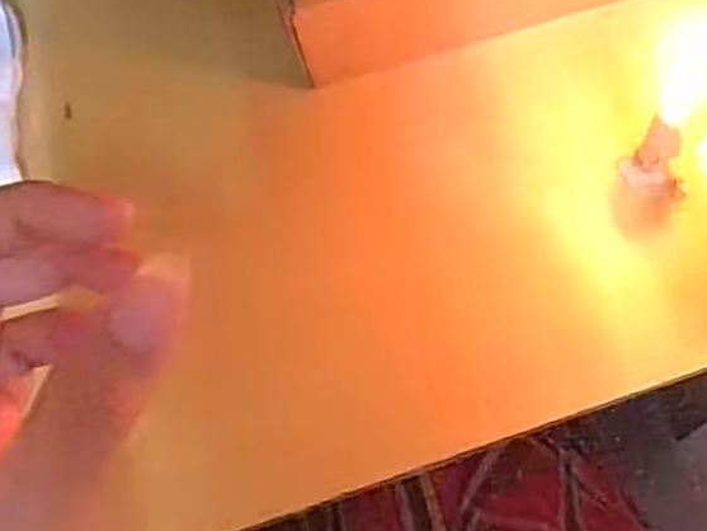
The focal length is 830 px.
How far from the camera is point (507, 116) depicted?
47.5 centimetres

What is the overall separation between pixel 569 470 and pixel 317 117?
263mm

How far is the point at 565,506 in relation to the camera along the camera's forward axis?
47.7 cm

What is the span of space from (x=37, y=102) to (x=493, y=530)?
0.34 metres

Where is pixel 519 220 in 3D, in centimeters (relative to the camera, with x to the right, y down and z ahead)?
(9.4, -2.6, 46.2)

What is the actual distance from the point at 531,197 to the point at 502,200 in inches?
0.66

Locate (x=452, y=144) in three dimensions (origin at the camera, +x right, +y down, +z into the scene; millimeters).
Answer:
(58, -71, 482)

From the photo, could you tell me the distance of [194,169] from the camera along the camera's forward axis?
487 mm

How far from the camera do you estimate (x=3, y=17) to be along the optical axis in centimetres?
50.2

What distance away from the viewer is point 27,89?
0.50m

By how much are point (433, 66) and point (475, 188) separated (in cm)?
7.8

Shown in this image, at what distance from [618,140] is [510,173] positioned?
0.06 m

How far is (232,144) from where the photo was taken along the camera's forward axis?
494mm

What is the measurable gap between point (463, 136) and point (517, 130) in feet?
0.10

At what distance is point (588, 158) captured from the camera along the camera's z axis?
45.2cm

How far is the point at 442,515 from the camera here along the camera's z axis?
0.47 meters

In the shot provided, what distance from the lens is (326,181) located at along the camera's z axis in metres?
0.48

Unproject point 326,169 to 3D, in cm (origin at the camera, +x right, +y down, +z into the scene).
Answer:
(-1.4, -5.6, 48.7)
